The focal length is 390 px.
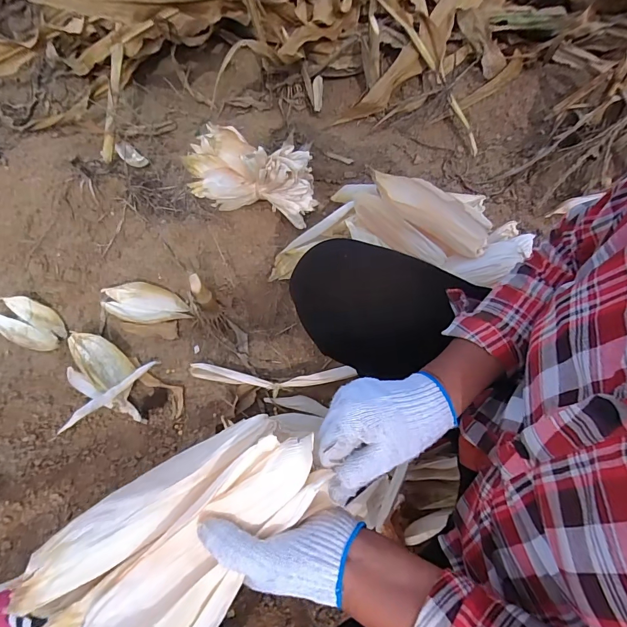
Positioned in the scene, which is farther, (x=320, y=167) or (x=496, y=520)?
(x=320, y=167)

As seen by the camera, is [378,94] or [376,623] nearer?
[376,623]

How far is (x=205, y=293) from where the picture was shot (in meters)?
0.768

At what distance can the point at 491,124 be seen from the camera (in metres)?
1.115

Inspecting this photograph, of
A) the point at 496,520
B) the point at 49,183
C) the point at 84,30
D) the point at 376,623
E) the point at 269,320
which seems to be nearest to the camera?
the point at 376,623

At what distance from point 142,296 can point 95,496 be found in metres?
0.434

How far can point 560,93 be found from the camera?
110.1 centimetres

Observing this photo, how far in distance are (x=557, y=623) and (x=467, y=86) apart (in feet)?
4.042

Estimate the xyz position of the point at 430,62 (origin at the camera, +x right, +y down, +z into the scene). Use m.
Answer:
(0.334, -0.716, 1.099)

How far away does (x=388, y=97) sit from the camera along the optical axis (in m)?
1.118

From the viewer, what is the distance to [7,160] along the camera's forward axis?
109.7cm

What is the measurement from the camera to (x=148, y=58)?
4.141 ft

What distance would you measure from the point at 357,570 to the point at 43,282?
99.4 centimetres

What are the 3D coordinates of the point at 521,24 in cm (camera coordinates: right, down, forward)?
(63.4, -88.1, 117.8)

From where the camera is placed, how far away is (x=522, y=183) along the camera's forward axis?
103.4 centimetres

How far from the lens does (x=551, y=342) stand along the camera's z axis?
288 millimetres

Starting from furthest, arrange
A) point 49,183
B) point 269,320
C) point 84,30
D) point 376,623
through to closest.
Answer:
point 84,30
point 49,183
point 269,320
point 376,623

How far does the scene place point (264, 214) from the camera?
0.923 meters

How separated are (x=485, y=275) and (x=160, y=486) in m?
0.588

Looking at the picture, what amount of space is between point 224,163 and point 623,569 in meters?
0.843

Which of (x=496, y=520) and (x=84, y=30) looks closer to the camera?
(x=496, y=520)

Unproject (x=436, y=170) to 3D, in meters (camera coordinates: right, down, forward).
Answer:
(0.346, -0.404, 1.087)

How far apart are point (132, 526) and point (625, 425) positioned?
0.350 metres
